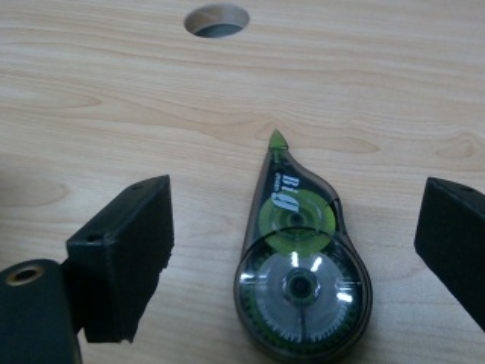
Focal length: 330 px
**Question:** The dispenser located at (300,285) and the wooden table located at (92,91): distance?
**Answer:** roughly 17.6 cm

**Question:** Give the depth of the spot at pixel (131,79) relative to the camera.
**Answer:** roughly 21.5 cm

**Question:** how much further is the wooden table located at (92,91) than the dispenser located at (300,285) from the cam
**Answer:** roughly 9.6 cm

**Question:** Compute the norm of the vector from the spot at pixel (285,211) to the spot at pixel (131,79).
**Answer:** roughly 14.3 cm

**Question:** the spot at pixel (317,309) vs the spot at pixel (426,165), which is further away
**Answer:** the spot at pixel (426,165)

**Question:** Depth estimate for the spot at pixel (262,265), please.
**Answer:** roughly 12.3 cm

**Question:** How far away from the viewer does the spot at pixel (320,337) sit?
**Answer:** roughly 10.8 cm

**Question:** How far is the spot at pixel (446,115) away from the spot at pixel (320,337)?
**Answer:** roughly 14.3 cm

